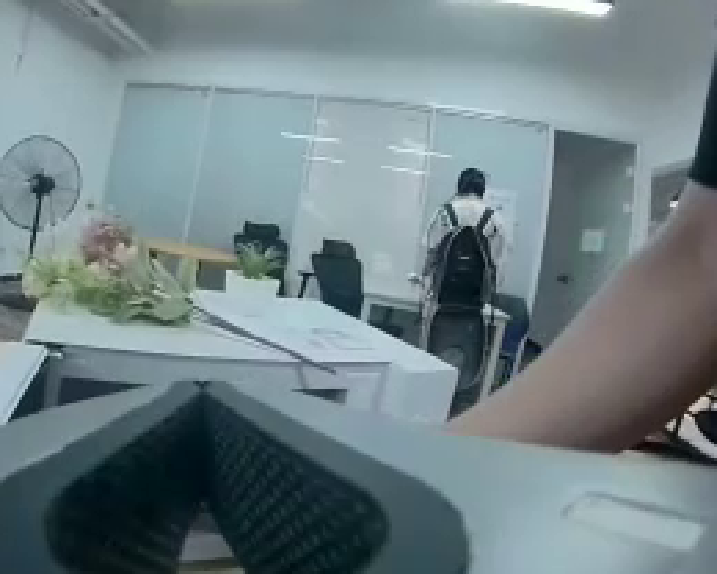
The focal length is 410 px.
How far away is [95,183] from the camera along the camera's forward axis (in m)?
4.279

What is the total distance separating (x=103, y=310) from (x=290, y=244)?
4084mm

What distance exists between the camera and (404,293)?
4.080 m

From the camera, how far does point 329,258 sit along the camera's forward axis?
4037 millimetres

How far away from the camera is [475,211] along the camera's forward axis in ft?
9.178

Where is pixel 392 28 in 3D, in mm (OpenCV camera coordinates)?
(547, -2818, 4213)

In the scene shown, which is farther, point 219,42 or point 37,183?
point 219,42

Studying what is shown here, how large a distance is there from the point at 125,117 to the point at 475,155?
4.148 m

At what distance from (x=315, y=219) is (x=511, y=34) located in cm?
302.7

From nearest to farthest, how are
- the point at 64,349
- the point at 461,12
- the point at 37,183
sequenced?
the point at 64,349 → the point at 37,183 → the point at 461,12

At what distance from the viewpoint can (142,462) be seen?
78 mm

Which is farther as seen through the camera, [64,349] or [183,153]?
[183,153]

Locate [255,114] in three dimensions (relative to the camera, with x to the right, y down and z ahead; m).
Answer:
(-1.089, -1.925, 4.281)

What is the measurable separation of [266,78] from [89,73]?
2145mm

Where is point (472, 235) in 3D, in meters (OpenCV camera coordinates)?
(0.724, -0.303, 2.717)

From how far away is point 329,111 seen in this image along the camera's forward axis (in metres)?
4.293

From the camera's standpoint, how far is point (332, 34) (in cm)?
420.6

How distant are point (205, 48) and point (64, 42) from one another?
1.722m

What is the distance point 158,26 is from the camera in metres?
4.104

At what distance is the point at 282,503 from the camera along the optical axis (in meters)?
0.084

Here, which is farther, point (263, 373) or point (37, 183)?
point (37, 183)

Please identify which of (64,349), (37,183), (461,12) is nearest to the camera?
(64,349)

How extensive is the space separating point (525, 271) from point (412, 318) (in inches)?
56.95
